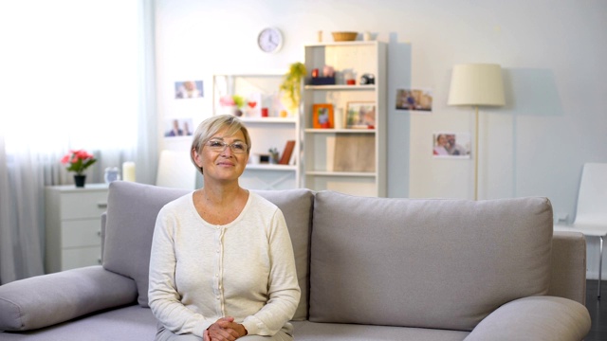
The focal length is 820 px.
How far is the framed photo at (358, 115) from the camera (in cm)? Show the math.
Edge pixels: (345, 115), (375, 115)
Actual span ~ 24.0 cm
Apparent span = 375 - 345 = 30 px
Depth = focal length * actual span / apparent span = 820 * 24.0 / 30 = 656.0 cm
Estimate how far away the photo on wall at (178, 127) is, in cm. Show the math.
Edge pixels: (164, 131), (193, 131)
Actual span ~ 25.5 cm
Apparent span = 193 - 164 = 29 px
Depth = focal length * actual span / apparent span = 820 * 25.5 / 29 = 721.0 cm
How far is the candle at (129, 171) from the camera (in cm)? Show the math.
Edge pixels: (128, 161), (128, 181)
Actual span ~ 15.1 cm
Apparent span = 181 - 161 = 20 px
Depth = focal length * actual span / apparent span = 820 * 15.1 / 20 = 619.1 cm
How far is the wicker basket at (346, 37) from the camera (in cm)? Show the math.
Edge pixels: (332, 36), (357, 36)
Actual span ~ 19.7 cm
Apparent span = 357 - 332 = 25 px
Depth = focal length * actual span / apparent span = 820 * 19.7 / 25 = 646.2 cm
